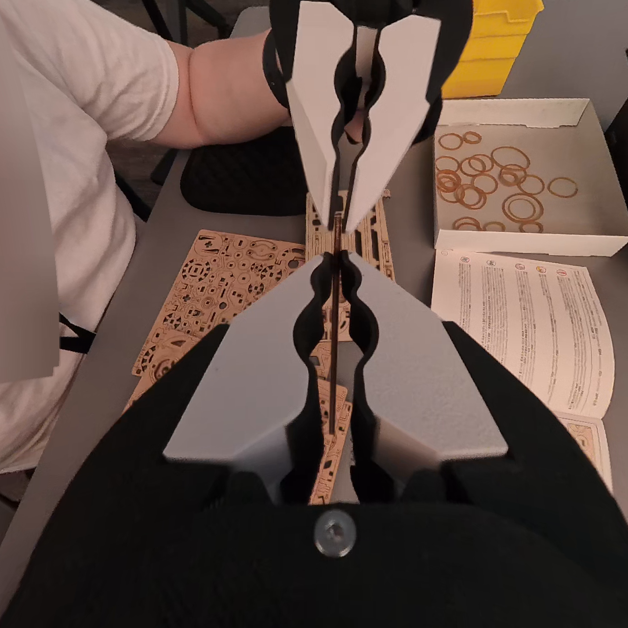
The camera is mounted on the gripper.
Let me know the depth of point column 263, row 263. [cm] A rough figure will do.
37
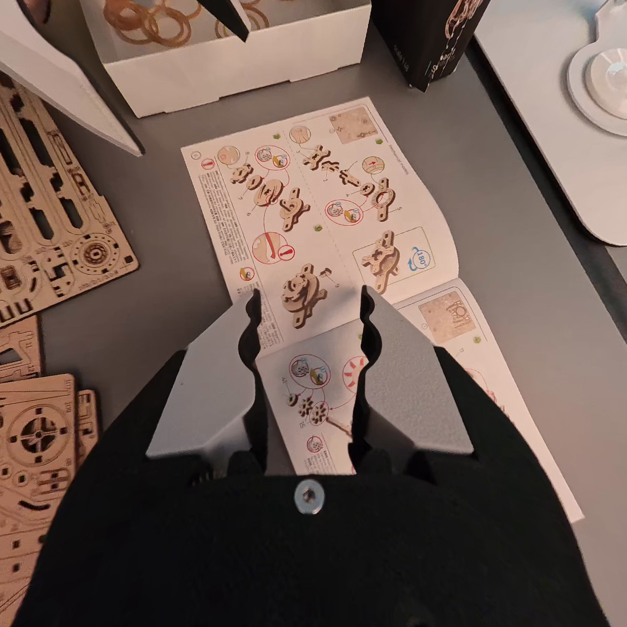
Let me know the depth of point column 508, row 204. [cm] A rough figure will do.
19
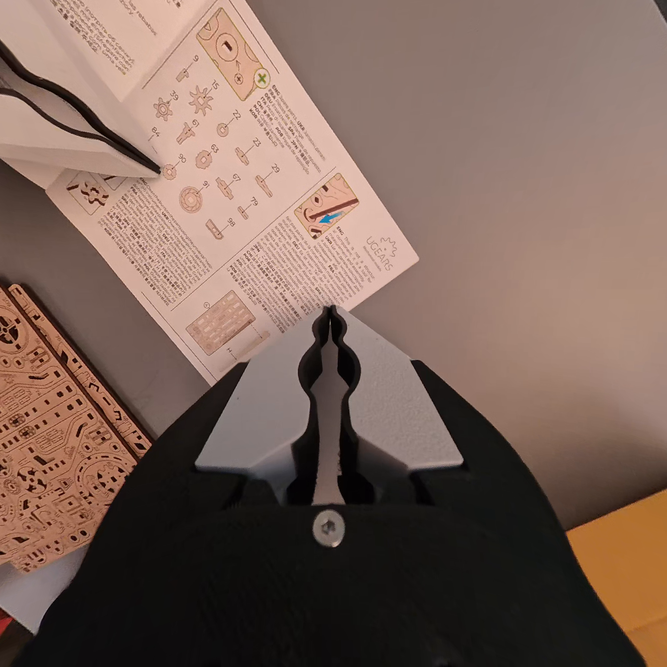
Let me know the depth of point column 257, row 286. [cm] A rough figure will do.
16
